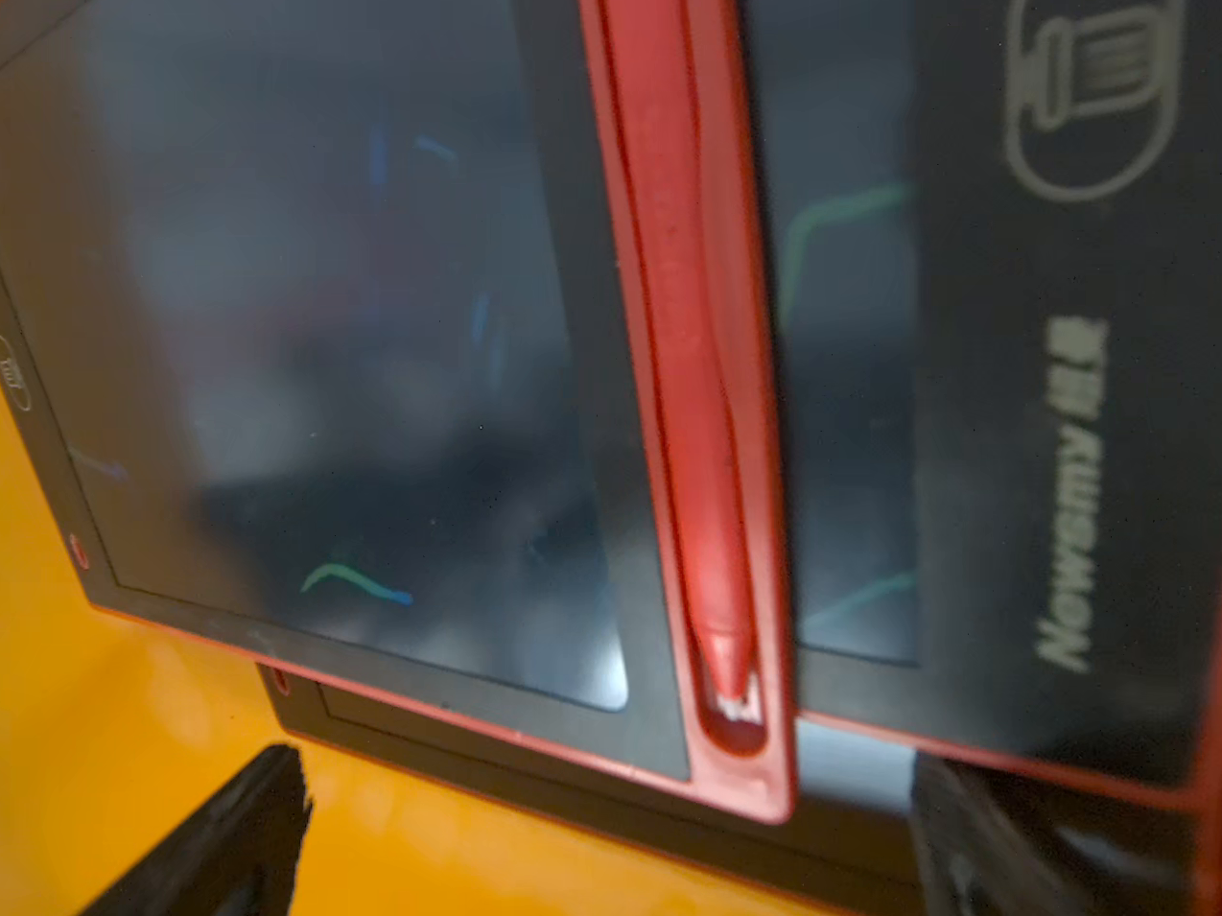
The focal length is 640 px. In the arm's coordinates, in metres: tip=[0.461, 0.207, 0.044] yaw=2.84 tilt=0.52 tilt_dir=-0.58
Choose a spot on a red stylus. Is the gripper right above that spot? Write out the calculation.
Red stylus: pixel (702, 376)
Where the gripper would land: (622, 772)
Error right in the image ~ 0.010 m
Error up in the image ~ 0.060 m
Image right, in the arm's axes = (cos(yaw), sin(yaw)) = (cos(2.84), sin(2.84)) = (-0.955, 0.297)
Image up, in the arm's axes = (-sin(yaw), cos(yaw)) = (-0.297, -0.955)
Move = error right * image right + error up * image up = 0.010 * (-0.955, 0.297) + 0.060 * (-0.297, -0.955) = (-0.027, -0.054) m
Goal = tip + move = (0.461, 0.207) + (-0.027, -0.054) = (0.434, 0.153) m
Distance to move = sqrt((-0.027)**2 + (-0.054)**2) = 0.060 m
Lined up (within 0.02 m)? 0.060 >= 0.02, so no
